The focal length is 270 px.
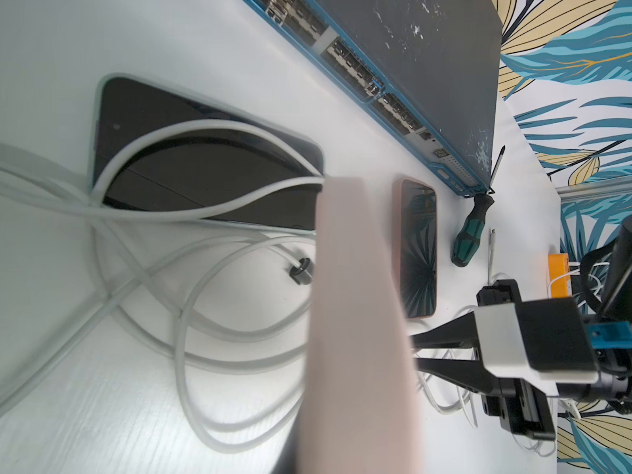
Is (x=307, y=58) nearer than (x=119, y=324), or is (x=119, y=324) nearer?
(x=119, y=324)

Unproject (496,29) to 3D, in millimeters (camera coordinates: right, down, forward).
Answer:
(286, -306, 396)

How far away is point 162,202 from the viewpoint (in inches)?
6.47

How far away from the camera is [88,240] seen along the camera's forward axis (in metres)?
0.15

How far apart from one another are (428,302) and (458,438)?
0.19 metres

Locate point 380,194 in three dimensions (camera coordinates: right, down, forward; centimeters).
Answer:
(7.1, -4.3, 28.4)

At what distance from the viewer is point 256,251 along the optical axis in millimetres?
201

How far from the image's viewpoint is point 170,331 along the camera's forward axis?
168 millimetres

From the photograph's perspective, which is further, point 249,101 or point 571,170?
point 571,170

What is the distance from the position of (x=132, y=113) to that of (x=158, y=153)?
0.02m

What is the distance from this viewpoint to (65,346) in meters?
0.14

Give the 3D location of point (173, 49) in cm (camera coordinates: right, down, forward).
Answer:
(-9.1, -11.4, 18.0)

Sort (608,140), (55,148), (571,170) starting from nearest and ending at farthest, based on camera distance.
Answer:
(55,148), (608,140), (571,170)

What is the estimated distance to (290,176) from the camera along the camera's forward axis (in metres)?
0.21

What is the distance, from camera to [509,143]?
52.3 centimetres

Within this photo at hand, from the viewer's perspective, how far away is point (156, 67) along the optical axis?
0.569 ft

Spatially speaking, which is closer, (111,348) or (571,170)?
(111,348)

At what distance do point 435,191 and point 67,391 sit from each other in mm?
355

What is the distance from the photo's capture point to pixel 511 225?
495 millimetres

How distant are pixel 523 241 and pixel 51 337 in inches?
27.12

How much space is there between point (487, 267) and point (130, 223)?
47.3 cm

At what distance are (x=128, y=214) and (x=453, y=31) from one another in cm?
39.2

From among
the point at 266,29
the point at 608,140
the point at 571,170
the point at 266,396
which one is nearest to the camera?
the point at 266,396
